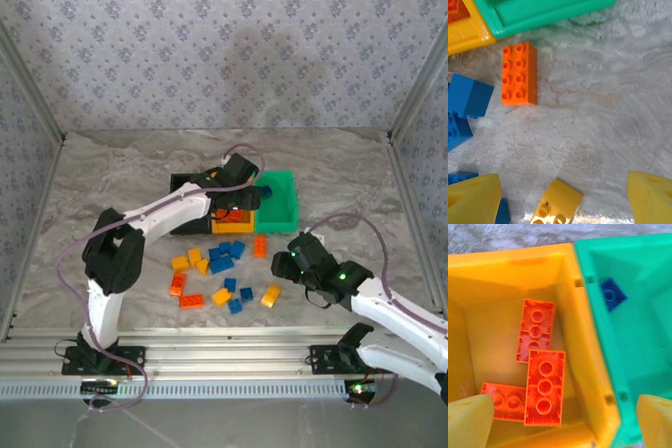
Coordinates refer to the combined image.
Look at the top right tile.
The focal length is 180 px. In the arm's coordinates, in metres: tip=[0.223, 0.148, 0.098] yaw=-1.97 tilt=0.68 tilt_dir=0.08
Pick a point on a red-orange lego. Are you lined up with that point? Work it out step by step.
Red-orange lego: pixel (519, 73)
Going straight down, the gripper lands at: (595, 162)
Offset right in the image ≈ -0.067 m
Offset up in the image ≈ 0.088 m
Image right, in the arm's axes = (cos(yaw), sin(yaw)) = (cos(-1.97), sin(-1.97)) = (-0.389, -0.921)
Image up, in the arm's axes = (-sin(yaw), cos(yaw)) = (0.921, -0.389)
Move = offset right × image right + offset up × image up = -0.067 × (-0.389, -0.921) + 0.088 × (0.921, -0.389) = (0.107, 0.027) m
Target = tip + move = (0.223, 0.148) + (0.107, 0.027) = (0.330, 0.175) m
Distance to move = √(0.107² + 0.027²) = 0.110 m
Lined up (within 0.02 m)? 0.110 ≥ 0.02, so no
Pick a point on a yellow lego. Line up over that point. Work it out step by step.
Yellow lego: pixel (556, 203)
Going straight down, the gripper lands at: (595, 162)
Offset right in the image ≈ -0.032 m
Offset up in the image ≈ -0.034 m
Image right, in the arm's axes = (cos(yaw), sin(yaw)) = (cos(-1.97), sin(-1.97)) = (-0.389, -0.921)
Image up, in the arm's axes = (-sin(yaw), cos(yaw)) = (0.921, -0.389)
Move = offset right × image right + offset up × image up = -0.032 × (-0.389, -0.921) + (-0.034) × (0.921, -0.389) = (-0.019, 0.043) m
Target = tip + move = (0.223, 0.148) + (-0.019, 0.043) = (0.204, 0.191) m
Distance to move = √((-0.019)² + 0.043²) = 0.047 m
Lined up already (within 0.02 m)? 0.047 ≥ 0.02, so no
